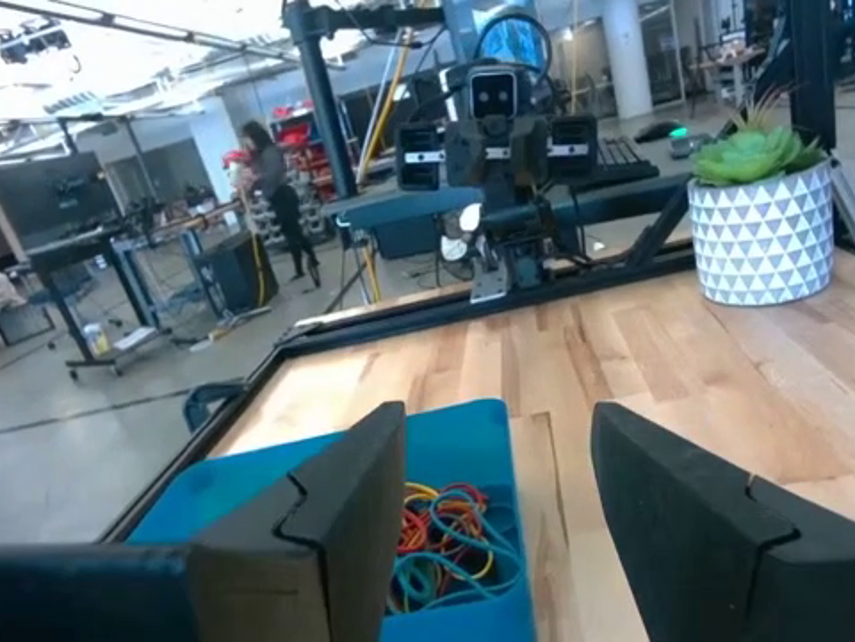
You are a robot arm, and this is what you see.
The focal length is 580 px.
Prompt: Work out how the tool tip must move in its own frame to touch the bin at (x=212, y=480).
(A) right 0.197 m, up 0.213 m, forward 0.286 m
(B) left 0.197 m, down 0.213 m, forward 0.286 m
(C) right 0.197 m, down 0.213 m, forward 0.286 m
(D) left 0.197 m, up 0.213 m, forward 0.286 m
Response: B

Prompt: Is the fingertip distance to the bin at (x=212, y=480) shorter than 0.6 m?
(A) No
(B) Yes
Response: B

